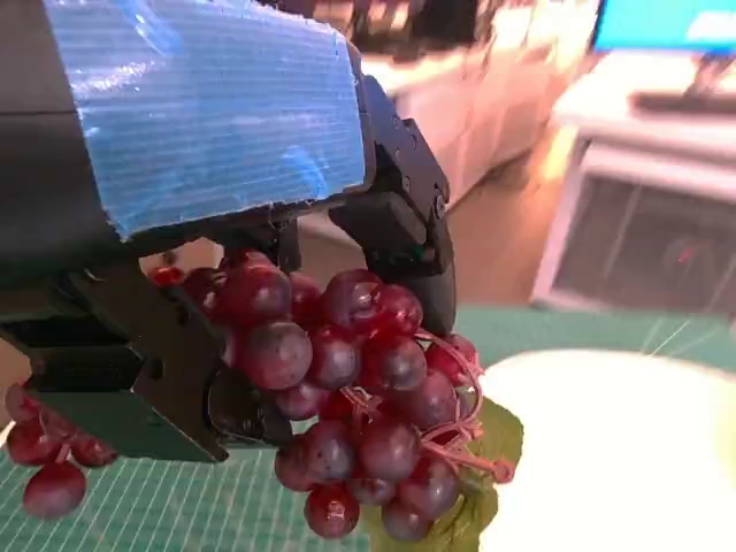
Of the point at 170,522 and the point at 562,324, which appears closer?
the point at 170,522

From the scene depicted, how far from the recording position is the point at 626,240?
4.464 ft

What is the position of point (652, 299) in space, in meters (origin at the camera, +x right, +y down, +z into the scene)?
(0.898, 0.065, 1.403)

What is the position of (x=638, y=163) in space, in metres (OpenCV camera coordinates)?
(0.654, -0.276, 1.073)

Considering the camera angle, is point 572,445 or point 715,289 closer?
point 572,445

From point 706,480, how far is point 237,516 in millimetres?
307

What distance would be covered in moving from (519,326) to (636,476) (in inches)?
6.52

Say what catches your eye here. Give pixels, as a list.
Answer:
- grapes (351, 392)
- green leaf (474, 478)

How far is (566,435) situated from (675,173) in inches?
39.06

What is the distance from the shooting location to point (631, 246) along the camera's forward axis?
1362mm

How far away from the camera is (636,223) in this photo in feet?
4.34

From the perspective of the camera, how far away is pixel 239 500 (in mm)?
277

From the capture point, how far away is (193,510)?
0.888 ft

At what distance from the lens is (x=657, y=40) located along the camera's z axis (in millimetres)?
1068

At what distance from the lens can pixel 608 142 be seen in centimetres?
108.8

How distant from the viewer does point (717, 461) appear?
1.010 feet

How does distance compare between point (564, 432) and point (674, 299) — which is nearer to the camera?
point (564, 432)

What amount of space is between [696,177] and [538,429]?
100.8 cm
